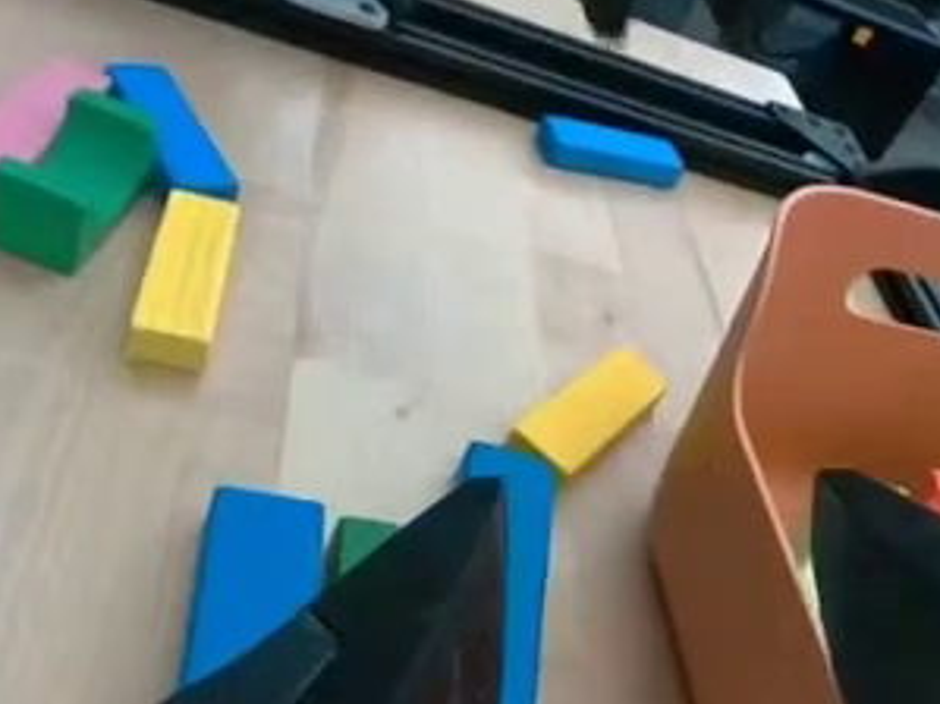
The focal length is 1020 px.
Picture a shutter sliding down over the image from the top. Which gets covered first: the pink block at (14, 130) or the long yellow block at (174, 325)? the pink block
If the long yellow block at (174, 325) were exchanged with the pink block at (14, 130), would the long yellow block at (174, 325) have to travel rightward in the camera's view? no
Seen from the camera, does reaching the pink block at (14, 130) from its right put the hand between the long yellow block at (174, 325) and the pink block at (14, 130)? yes
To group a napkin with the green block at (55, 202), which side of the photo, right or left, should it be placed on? left
